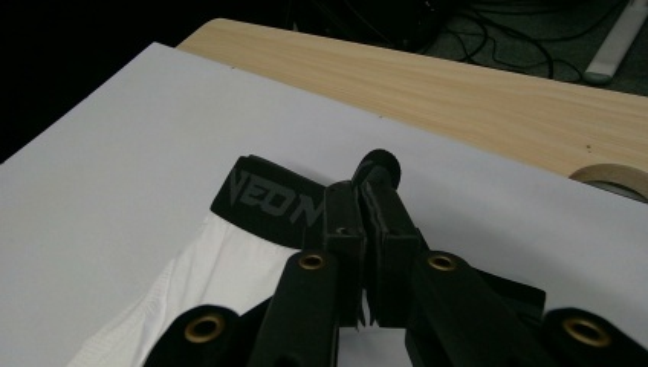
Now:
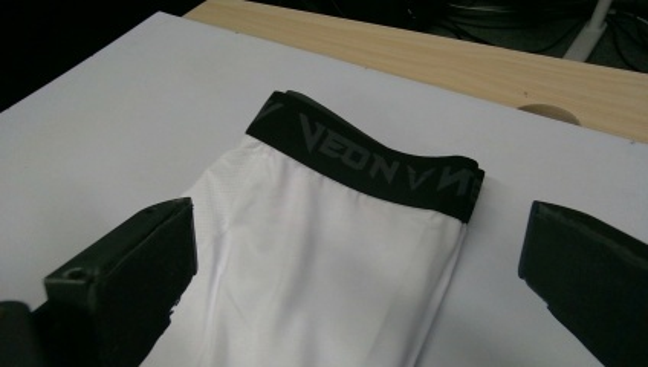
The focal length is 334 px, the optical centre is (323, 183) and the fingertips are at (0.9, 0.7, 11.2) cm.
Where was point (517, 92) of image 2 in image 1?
[576, 145]
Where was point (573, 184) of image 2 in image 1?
out of view
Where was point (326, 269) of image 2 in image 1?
out of view
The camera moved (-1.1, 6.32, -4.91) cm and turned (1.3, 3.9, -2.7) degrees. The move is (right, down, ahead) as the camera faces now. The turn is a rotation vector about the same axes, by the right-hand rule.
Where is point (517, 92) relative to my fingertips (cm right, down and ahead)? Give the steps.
Same point in image 1: (576, 145)
Lens distortion: small
Without the rotation = (576, 145) rotated by (-1.3, -3.9, 2.7) degrees = (543, 165)
Shift in y = 165 − 92 = 73 px
Pixels from centre = 165 − 183 = -18 px
Depth = (focal length × move down − pixels from centre × move ahead) ÷ shift = (334 × 6.32 − (-18) × (-4.91)) ÷ 73 = (2110.88 − 88.38) ÷ 73 = 2022.5 ÷ 73 = 27.7 cm
Right of the camera ≈ 16.3 cm
Down from the camera ≈ -7.6 cm
Offset = (right, down, depth) − fingertips = (16.3, -7.6, 27.7) − (0.9, 0.7, 11.2) = (15.4, -8.3, 16.5) cm
Is that point where the fingertips would close? no
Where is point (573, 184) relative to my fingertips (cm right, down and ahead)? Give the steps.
Same point in image 1: out of view, so can't triangulate
Depth by eye ≈ 19.0 cm
Right of the camera ≈ 14.4 cm
Down from the camera ≈ 0.1 cm
Offset = (right, down, depth) − fingertips = (14.4, 0.1, 19.0) − (0.9, 0.7, 11.2) = (13.5, -0.6, 7.8) cm
Is that point where the fingertips would close? no
